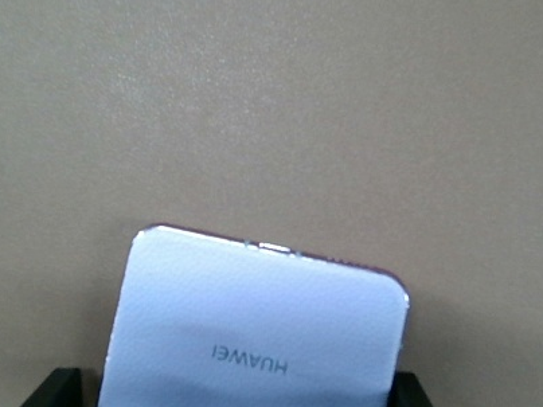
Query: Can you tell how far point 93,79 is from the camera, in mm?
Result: It's roughly 151 mm from the lens.
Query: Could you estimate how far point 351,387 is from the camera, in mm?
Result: Looks like 133 mm.
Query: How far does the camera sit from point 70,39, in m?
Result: About 0.152 m from the camera.
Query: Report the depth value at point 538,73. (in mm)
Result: 153 mm or so.
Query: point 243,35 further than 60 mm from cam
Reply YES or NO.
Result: YES
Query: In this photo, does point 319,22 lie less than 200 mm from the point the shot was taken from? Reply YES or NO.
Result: YES
